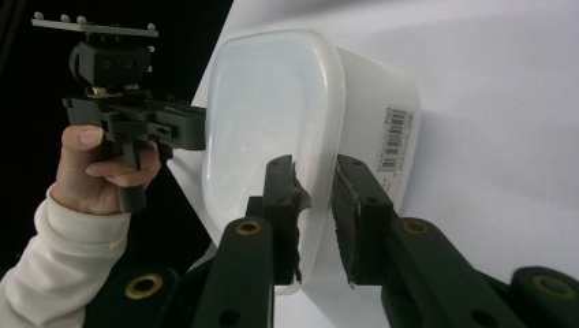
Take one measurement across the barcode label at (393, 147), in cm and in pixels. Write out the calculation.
True size ≈ 3.0 cm
Edge pixels: (390, 171), (400, 109)
Apparent size = √((400 - 390)² + (171 - 109)²) = 63 px
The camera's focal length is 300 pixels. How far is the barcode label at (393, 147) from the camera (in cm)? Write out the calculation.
Distance from the camera = focal length × true size / apparent size = 300 × 3.0 / 63 = 14.3 cm
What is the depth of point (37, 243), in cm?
30.6
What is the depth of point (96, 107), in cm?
21.4
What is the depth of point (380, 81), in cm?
13.1
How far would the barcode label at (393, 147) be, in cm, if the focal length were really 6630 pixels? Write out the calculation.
Distance from the camera = focal length × true size / apparent size = 6630 × 3.0 / 63 = 315.7 cm
